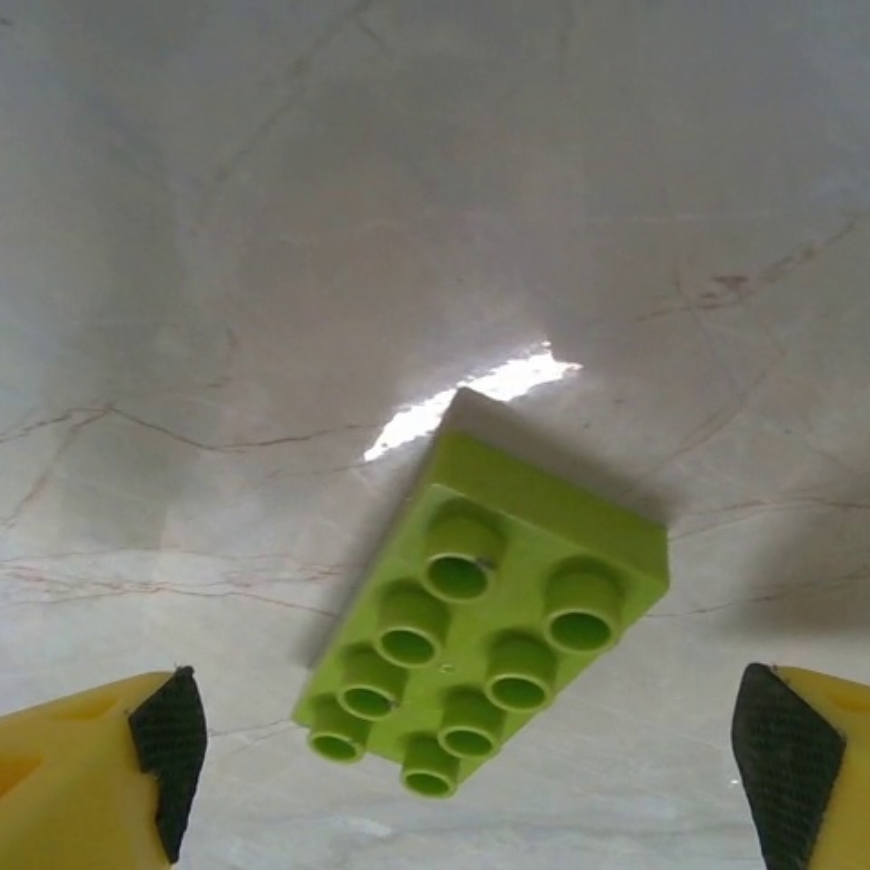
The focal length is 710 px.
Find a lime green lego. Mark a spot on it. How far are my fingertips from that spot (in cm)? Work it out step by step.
Where the fingertips would meet: at (467, 706), depth ≈ 9.3 cm
Lime green lego: at (510, 575), depth ≈ 8.8 cm
Forward = object depth - fingertip depth = 8.8 - 9.3 = -0.5 cm
Right of the fingertips ≈ 0.5 cm
Down from the fingertips ≈ -1.8 cm
Straight-line distance = √(forward² + right² + down²) = √((-0.5)² + 0.5² + (-1.8)²) = 1.9 cm
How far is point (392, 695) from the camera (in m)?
0.099
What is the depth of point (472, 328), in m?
0.078
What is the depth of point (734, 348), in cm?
7.4
